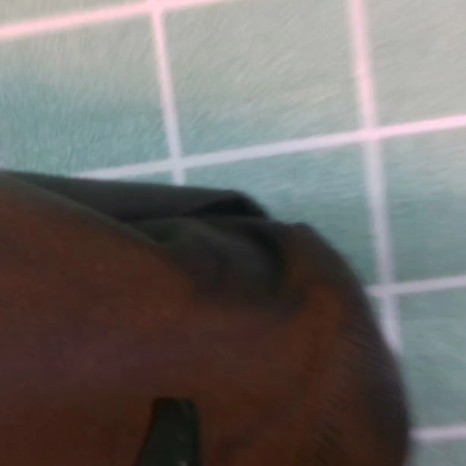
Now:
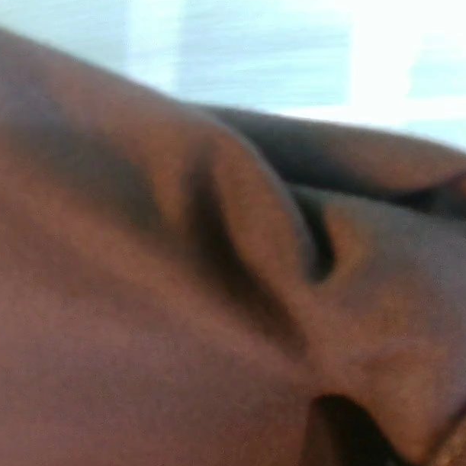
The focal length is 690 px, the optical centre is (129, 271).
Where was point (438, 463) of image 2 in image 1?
on the gripper
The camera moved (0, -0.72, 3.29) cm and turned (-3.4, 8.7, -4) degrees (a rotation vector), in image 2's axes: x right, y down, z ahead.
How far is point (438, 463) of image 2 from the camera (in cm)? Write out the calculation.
Match in image 1: it moves with the camera, so can't triangulate
Estimated depth ~ 9.1 cm
